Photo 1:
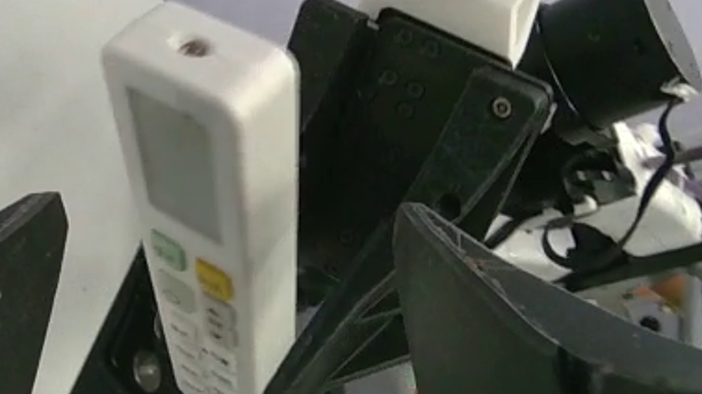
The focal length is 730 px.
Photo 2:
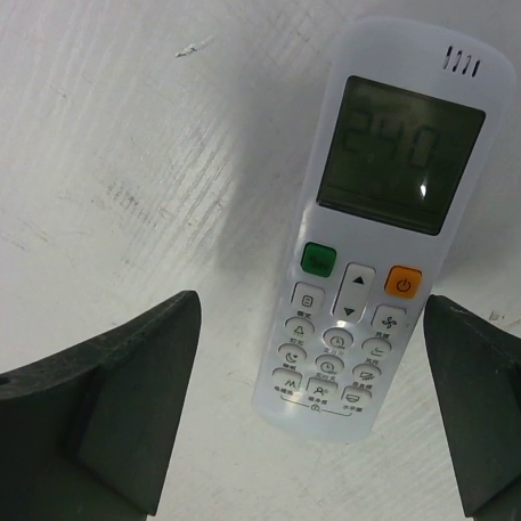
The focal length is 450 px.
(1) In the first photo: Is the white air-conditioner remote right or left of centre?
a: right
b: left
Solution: b
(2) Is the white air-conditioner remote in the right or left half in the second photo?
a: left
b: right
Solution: b
